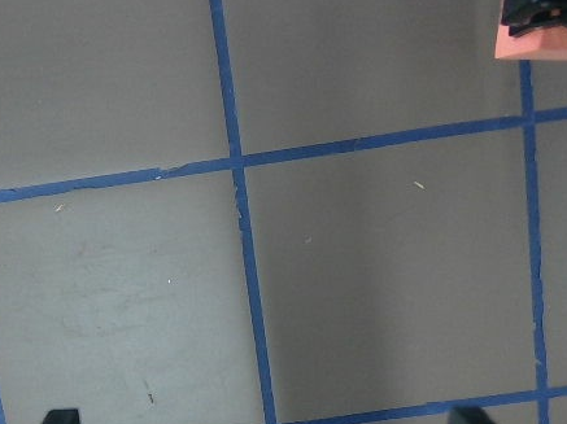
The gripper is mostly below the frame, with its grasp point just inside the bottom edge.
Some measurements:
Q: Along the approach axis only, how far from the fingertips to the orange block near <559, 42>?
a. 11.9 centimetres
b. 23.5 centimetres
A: b
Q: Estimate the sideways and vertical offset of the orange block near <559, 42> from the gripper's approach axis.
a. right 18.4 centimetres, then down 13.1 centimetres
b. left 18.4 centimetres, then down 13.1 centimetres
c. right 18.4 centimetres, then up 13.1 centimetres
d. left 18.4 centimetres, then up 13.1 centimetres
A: c
